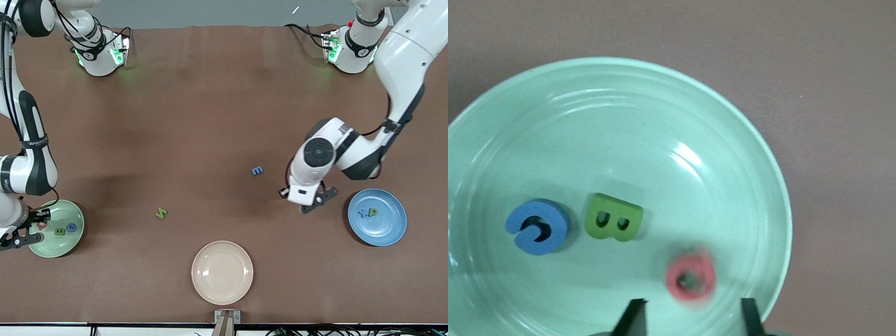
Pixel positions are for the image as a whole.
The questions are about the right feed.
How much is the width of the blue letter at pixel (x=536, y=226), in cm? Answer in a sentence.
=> Measured across, the blue letter at pixel (x=536, y=226) comes to 3.1 cm.
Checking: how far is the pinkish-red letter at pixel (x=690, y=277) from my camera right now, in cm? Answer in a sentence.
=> The pinkish-red letter at pixel (x=690, y=277) is at a depth of 20.4 cm.
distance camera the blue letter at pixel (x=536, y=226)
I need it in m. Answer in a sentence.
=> The blue letter at pixel (x=536, y=226) sits 0.177 m from the camera.
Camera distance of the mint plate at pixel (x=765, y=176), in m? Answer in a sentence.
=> The mint plate at pixel (x=765, y=176) is at a depth of 0.187 m.
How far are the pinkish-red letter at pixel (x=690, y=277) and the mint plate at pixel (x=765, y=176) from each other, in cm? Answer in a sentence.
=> The Euclidean distance from the pinkish-red letter at pixel (x=690, y=277) to the mint plate at pixel (x=765, y=176) measures 8.0 cm.
